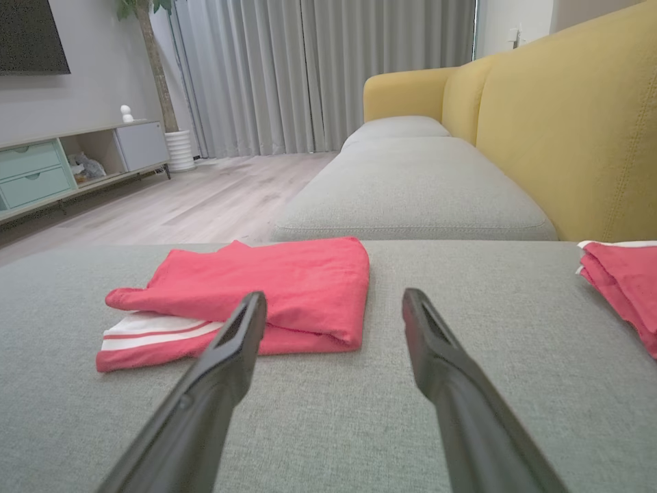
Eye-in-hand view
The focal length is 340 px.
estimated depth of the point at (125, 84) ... 9.7 feet
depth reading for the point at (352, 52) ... 10.9 feet
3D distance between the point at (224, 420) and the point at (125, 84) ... 11.9 feet
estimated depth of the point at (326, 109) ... 11.7 feet
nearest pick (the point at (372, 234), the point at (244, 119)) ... The point at (372, 234)
